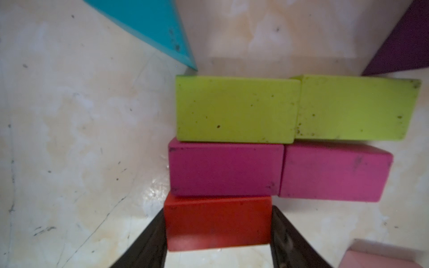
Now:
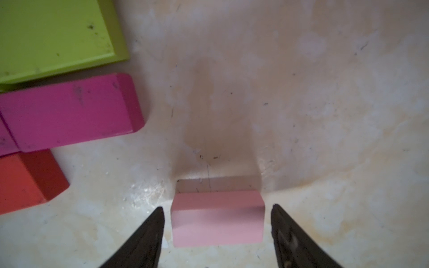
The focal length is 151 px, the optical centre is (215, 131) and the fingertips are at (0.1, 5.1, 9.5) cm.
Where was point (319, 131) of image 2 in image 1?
out of view
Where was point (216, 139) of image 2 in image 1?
[405, 212]
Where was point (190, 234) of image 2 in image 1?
out of view
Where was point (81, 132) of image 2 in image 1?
[338, 193]
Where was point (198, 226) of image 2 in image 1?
out of view
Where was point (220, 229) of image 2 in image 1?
out of view
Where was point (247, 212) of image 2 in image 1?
out of view
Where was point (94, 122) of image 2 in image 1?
[353, 188]
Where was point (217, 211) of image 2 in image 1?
out of view
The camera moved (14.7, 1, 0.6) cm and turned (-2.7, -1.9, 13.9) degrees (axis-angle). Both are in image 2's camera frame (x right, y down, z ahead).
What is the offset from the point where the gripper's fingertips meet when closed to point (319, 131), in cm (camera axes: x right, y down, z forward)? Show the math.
Same point in image 1: out of view, so can't triangulate
Depth ≈ 10.1 cm
Right of the camera = (x - centre x) · depth / focal length = (319 - 215) · 10.1 / 151 = 7.0 cm
Down from the camera = (y - centre y) · depth / focal length = (131 - 131) · 10.1 / 151 = 0.0 cm
Offset = (right, down, depth) - fingertips = (7.0, 0.0, 10.1) - (0.1, 5.1, 9.5) = (6.9, -5.1, 0.6) cm
If I closed now, would that point be between the fingertips? no
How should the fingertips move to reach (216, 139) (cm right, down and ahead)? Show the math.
Same point in image 1: (405, 212)
Lens distortion: small
Corrected for the turn = (405, 212) rotated by (2.7, 1.9, -13.9) degrees = (429, 157)
Disparity in x = 429 - 216 = 213 px
Pixels from centre = 429 - 215 = 214 px
Depth = (focal length · move right - pixels from centre · move ahead) / disparity = (151 · 14.7 - 214 · 0.6) / 213 = (2219.7 - 128.4) / 213 = 2091.3 / 213 = 9.8 cm
Right of the camera = (x - centre x) · depth / focal length = (216 - 215) · 9.8 / 151 = 0.1 cm
Down from the camera = (y - centre y) · depth / focal length = (139 - 131) · 9.8 / 151 = 0.5 cm
Offset = (right, down, depth) - fingertips = (0.1, 0.5, 9.8) - (0.1, 5.1, 9.5) = (0.0, -4.6, 0.3) cm
If I closed now, would that point be between the fingertips? no
